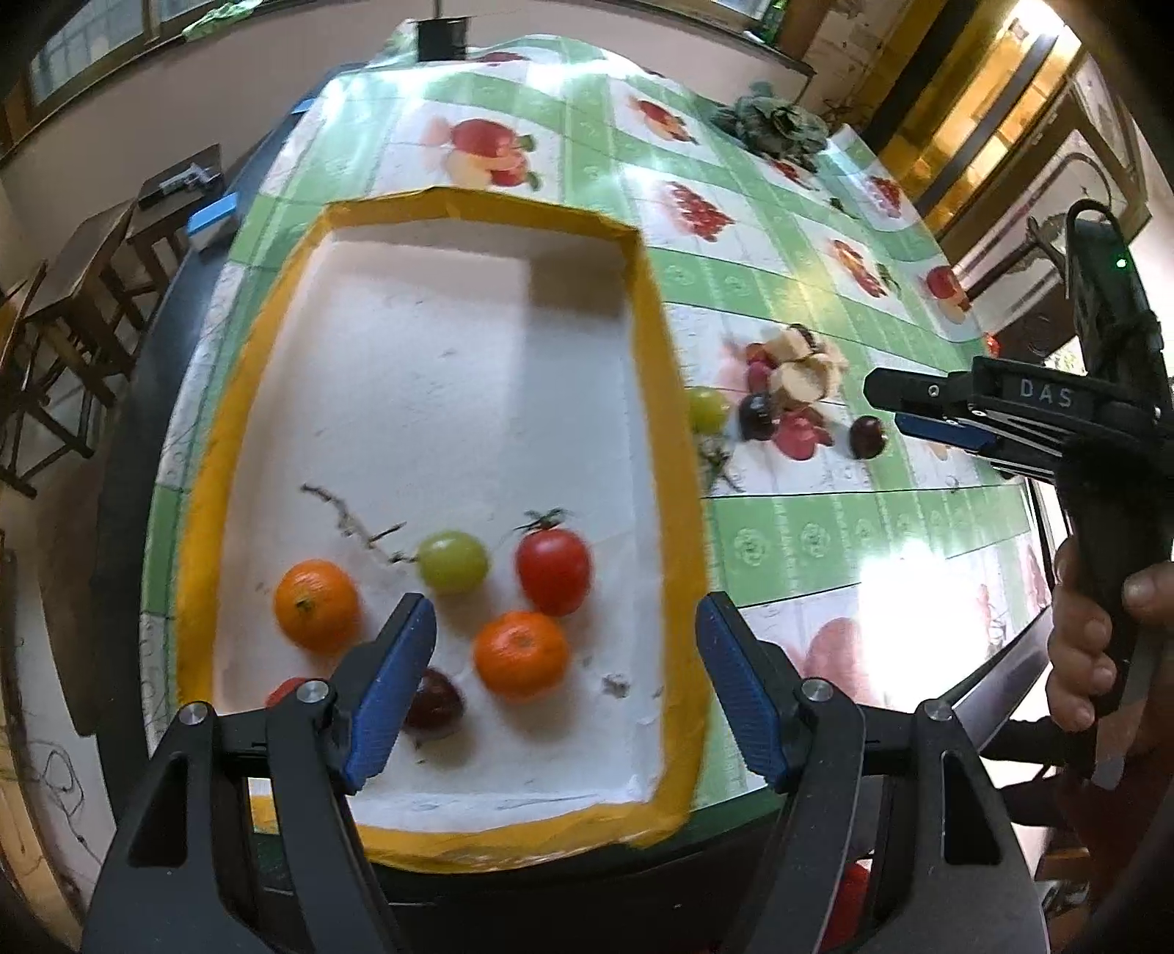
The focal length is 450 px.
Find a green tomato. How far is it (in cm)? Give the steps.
Position in the image: (450, 558)
Edge pixels: (420, 574), (485, 549)
Apparent span = sqrt((485 - 420)^2 + (574 - 549)^2) = 70 px
Real span ≈ 2.7 cm
Distance = focal length * real span / apparent span = 450 * 2.7 / 70 = 17.4 cm
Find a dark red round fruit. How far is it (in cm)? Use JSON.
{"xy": [438, 707], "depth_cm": 14.2}
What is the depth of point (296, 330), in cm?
19.8
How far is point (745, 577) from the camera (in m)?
0.214
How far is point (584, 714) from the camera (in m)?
0.171
